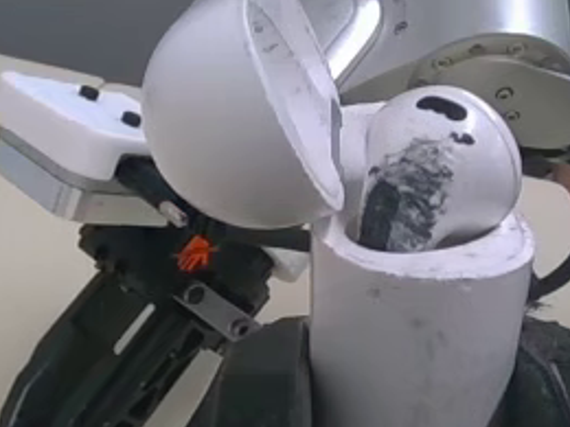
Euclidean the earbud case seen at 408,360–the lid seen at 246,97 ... 3.0cm
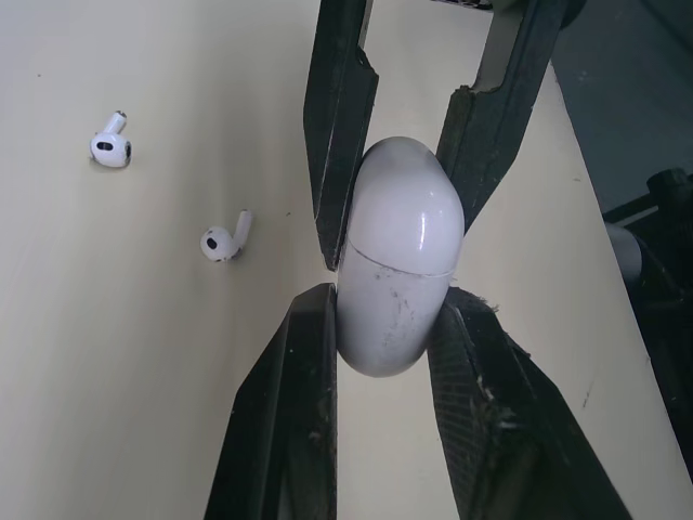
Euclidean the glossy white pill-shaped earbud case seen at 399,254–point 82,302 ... 16.3cm
